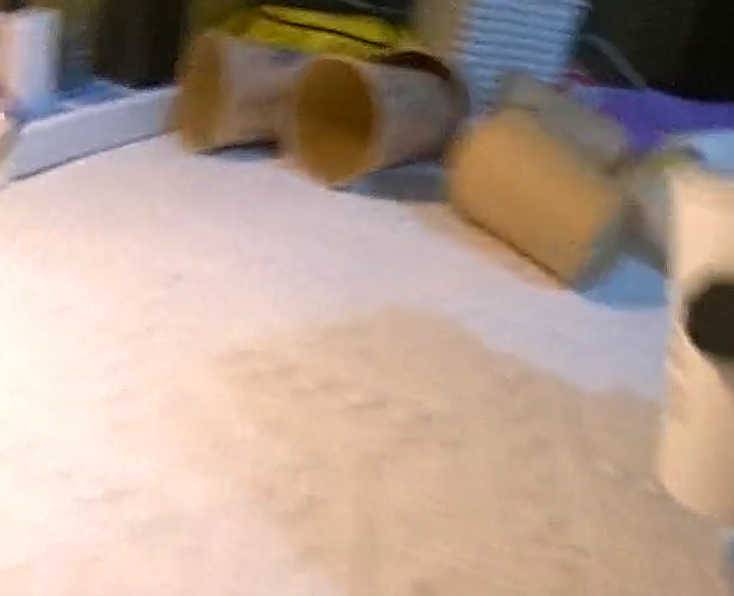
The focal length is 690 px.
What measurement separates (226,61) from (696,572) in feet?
1.097

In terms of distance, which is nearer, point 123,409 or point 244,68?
point 123,409

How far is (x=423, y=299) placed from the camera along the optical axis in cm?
29.0

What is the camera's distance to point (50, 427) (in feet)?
0.640

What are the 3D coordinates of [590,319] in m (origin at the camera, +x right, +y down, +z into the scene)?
(0.101, 0.008, 0.300)

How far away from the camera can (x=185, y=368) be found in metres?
0.228

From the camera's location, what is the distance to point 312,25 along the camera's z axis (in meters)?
0.406

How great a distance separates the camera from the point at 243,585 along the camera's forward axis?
0.161m

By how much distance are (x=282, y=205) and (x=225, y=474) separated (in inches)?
7.15

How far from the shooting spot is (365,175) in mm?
366

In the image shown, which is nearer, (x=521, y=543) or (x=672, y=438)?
(x=672, y=438)

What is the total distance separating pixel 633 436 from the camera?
23.5 centimetres

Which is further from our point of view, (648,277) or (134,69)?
(134,69)

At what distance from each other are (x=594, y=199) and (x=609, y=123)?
0.443 feet

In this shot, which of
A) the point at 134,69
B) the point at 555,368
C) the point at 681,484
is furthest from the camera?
the point at 134,69

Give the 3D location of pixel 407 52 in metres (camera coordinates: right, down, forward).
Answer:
(0.020, -0.150, 0.396)

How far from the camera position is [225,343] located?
0.799 ft

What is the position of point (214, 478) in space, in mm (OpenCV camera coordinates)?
(-45, 50, 190)

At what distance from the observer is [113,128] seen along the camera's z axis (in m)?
0.378

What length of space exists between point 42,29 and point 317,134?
173 millimetres

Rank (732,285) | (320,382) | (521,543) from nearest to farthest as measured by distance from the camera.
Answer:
(732,285) → (521,543) → (320,382)

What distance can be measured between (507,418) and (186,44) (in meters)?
0.317

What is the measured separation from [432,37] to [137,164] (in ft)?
0.799
